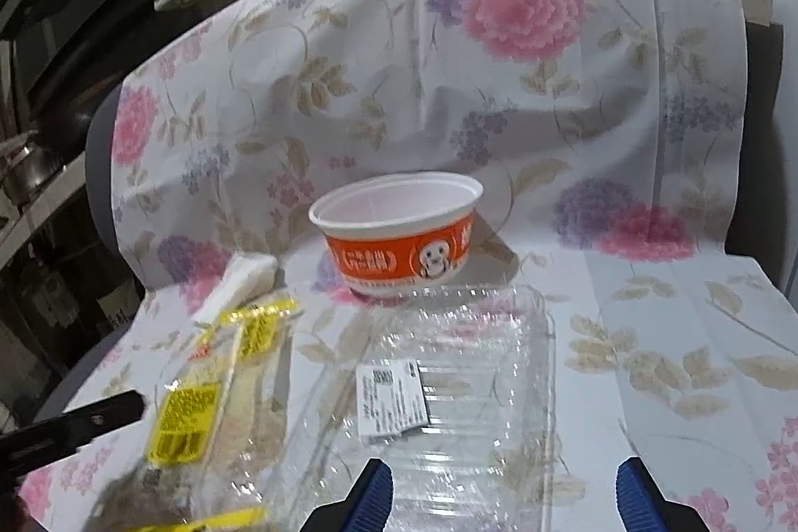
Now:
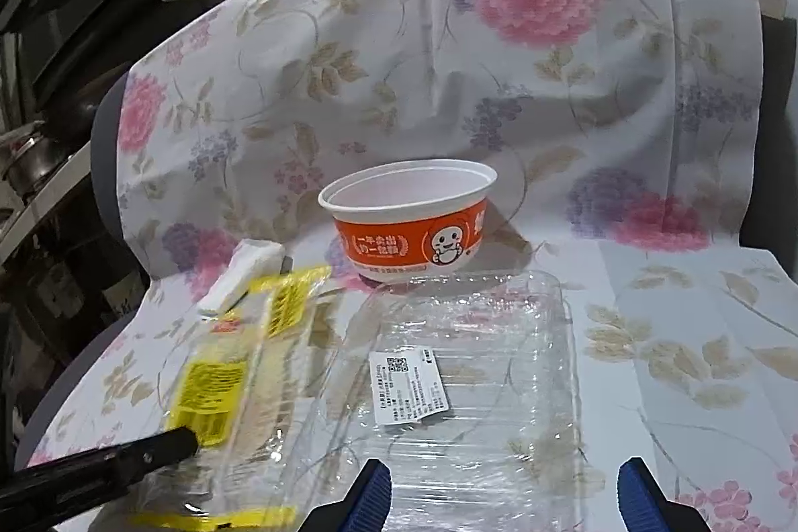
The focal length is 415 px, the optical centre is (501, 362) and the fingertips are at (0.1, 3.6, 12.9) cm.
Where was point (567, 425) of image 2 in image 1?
[540, 440]
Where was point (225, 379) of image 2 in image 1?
[199, 401]
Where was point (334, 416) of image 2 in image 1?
[321, 426]
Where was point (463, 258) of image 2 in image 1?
[451, 271]
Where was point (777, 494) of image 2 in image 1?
[754, 501]
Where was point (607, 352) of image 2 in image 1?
[589, 364]
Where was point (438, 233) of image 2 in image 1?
[425, 248]
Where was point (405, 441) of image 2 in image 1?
[386, 452]
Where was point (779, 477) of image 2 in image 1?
[756, 485]
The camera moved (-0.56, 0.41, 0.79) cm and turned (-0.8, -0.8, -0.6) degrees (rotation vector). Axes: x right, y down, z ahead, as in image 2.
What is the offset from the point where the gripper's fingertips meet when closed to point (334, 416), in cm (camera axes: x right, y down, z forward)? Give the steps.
Same point in image 1: (321, 426)
Lens distortion: small
Corrected for the turn = (321, 426) rotated by (0.8, 0.8, 0.6) degrees = (328, 418)
Parallax in x = 328 - 334 = -6 px, too small to triangulate
Depth ≈ 22.2 cm
Right of the camera ≈ -9.6 cm
Down from the camera ≈ 3.1 cm
From the fingertips = (right, down, depth) - fingertips = (-9.6, 3.1, 22.2) - (0.1, 3.6, 12.9) = (-9.7, -0.5, 9.3) cm
Between the fingers? no
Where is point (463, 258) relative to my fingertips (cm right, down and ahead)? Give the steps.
Same point in image 1: (451, 271)
Lens distortion: small
Corrected for the turn = (451, 271) rotated by (0.8, 0.8, 0.6) degrees = (458, 265)
Parallax in y = 265 - 258 = 7 px, too small to triangulate
Depth ≈ 31.6 cm
Right of the camera ≈ -3.0 cm
Down from the camera ≈ -8.1 cm
From the fingertips = (right, down, depth) - fingertips = (-3.0, -8.1, 31.6) - (0.1, 3.6, 12.9) = (-3.1, -11.7, 18.7) cm
Between the fingers? no
